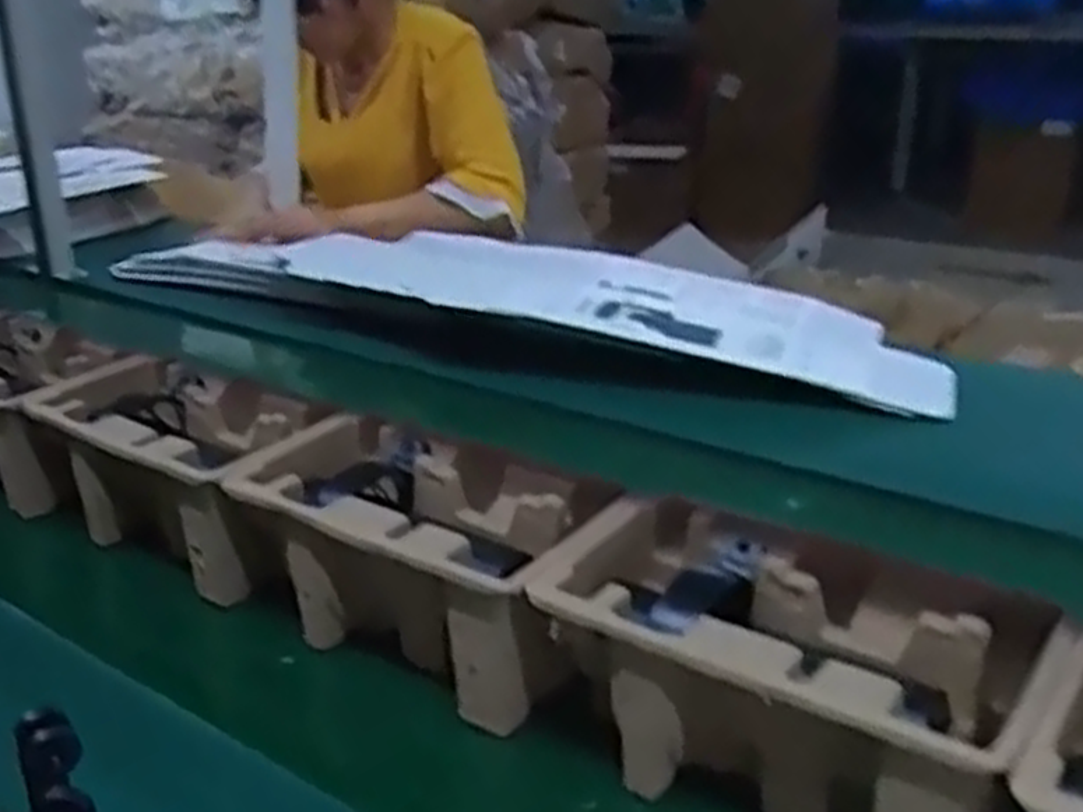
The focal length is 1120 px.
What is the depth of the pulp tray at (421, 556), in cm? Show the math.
Edge pixels: (226, 479), (570, 674)
Physical size ~ 24.9 cm
Size in the image = sqrt((570 - 226)**2 + (674 - 479)**2) = 395 px
Depth = focal length * physical size / size in the image = 1120 * 24.9 / 395 = 70.6 cm
